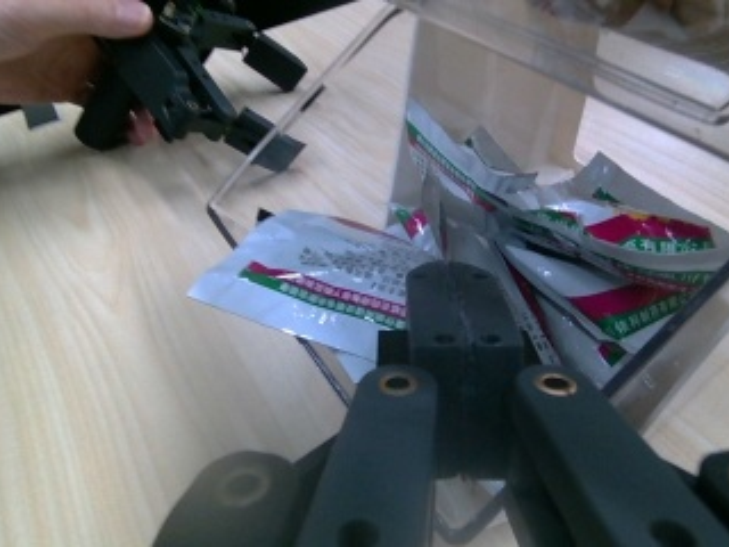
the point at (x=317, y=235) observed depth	15.8 centimetres
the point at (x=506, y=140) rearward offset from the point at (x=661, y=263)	12.1 centimetres
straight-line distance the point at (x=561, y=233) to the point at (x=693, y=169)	19.2 centimetres
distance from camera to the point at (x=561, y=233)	13.8 centimetres
